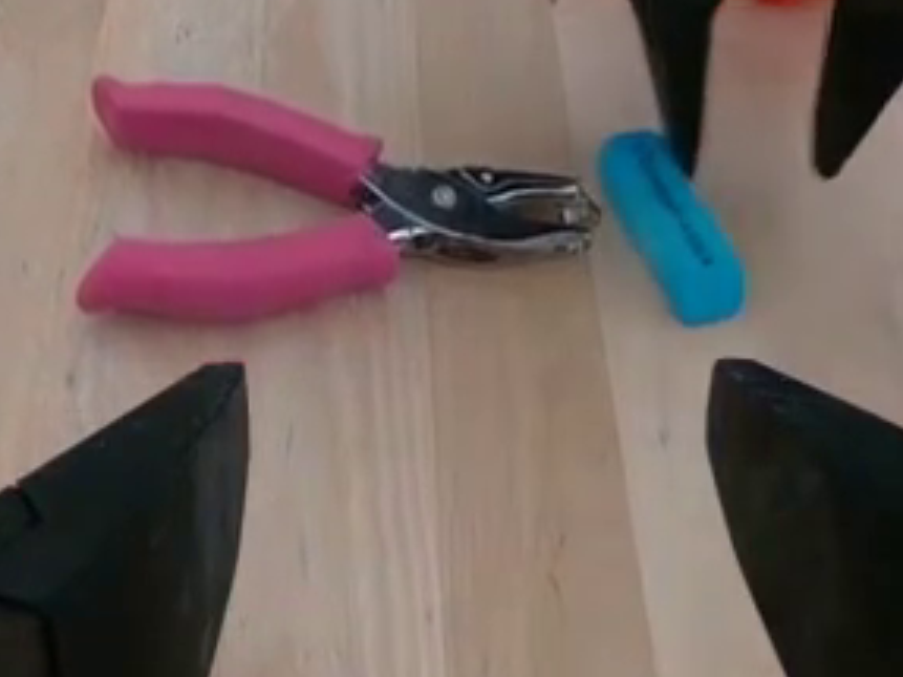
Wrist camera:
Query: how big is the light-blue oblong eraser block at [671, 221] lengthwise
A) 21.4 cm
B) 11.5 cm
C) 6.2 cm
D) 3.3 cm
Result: C) 6.2 cm
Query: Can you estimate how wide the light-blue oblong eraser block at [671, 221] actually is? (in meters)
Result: 0.023 m
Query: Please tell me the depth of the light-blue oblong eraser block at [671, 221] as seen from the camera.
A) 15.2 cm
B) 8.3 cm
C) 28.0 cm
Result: C) 28.0 cm
